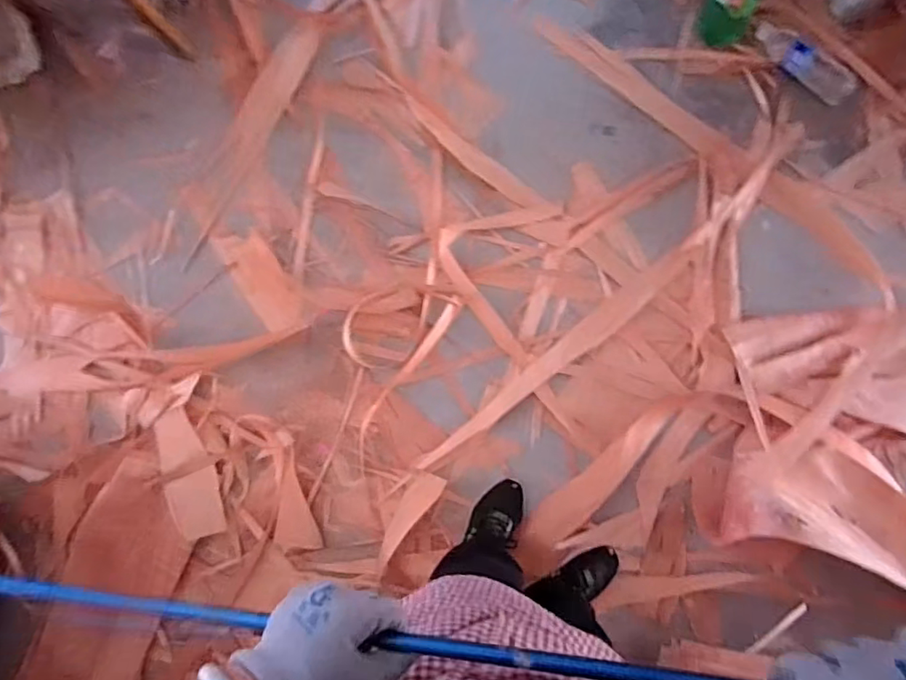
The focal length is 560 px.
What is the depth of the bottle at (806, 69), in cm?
115.3
